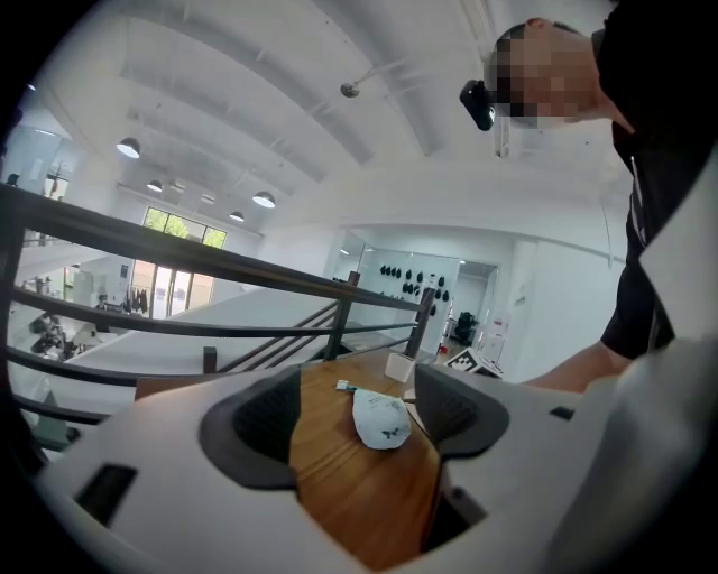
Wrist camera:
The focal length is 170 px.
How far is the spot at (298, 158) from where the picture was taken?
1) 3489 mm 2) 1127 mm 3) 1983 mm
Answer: 1
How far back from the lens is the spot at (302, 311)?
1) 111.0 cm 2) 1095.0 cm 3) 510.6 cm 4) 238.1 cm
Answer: 4
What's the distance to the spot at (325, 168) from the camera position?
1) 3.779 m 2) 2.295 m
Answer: 1
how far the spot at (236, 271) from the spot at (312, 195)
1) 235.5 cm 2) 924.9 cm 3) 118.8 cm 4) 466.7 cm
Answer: 4
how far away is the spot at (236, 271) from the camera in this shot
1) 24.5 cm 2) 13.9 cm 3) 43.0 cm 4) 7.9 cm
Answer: 3
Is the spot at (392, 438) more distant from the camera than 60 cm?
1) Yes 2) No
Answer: 2
